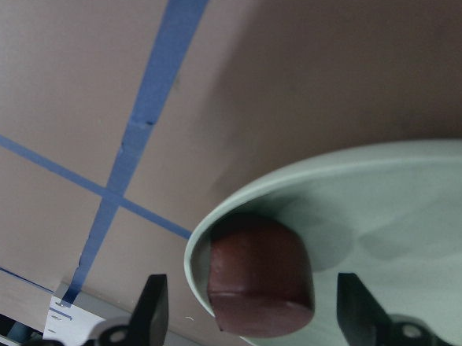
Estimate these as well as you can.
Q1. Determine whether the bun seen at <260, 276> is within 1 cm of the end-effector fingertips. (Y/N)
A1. N.

